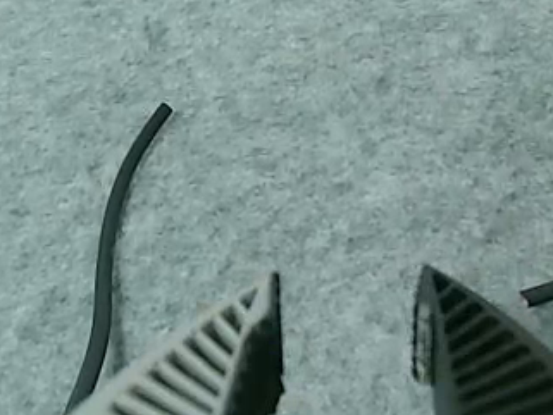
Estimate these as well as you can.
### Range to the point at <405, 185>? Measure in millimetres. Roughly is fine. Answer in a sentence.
Relative to the camera, the point at <405, 185> sits at a depth of 248 mm.

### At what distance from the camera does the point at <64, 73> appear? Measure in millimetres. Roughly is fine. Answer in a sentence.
The distance from the camera to the point at <64, 73> is 340 mm.

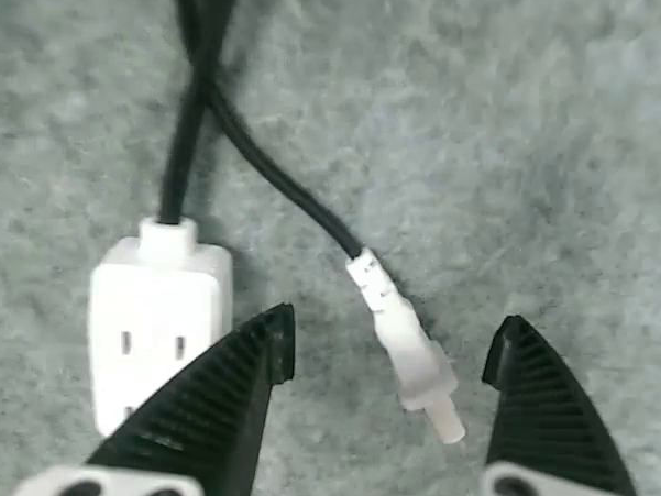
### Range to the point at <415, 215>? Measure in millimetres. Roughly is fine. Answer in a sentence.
Relative to the camera, the point at <415, 215> sits at a depth of 124 mm.

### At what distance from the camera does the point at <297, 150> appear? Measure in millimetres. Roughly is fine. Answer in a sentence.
The distance from the camera to the point at <297, 150> is 116 mm.

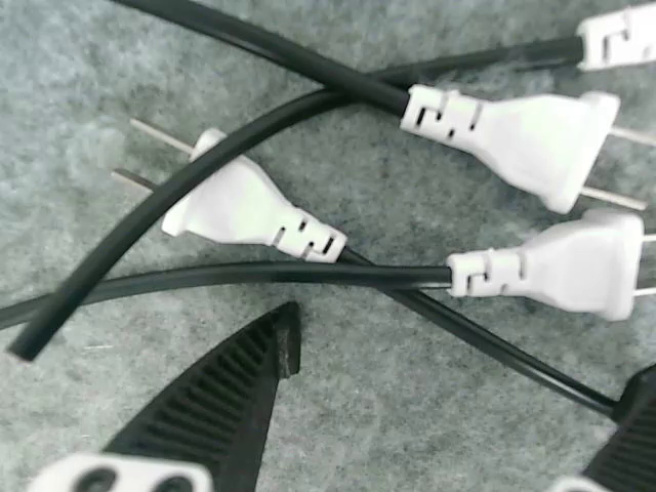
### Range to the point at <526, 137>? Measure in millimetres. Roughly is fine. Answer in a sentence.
Relative to the camera, the point at <526, 137> sits at a depth of 95 mm.

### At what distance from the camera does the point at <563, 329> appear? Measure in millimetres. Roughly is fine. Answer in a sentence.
The distance from the camera to the point at <563, 329> is 118 mm.

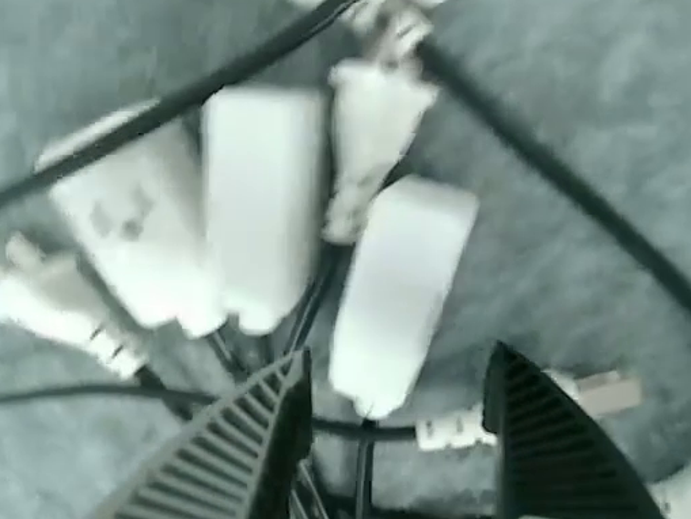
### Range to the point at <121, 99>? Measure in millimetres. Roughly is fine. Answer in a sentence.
Relative to the camera, the point at <121, 99> sits at a depth of 169 mm.

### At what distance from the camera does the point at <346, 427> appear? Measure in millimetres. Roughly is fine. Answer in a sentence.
The distance from the camera to the point at <346, 427> is 173 mm.

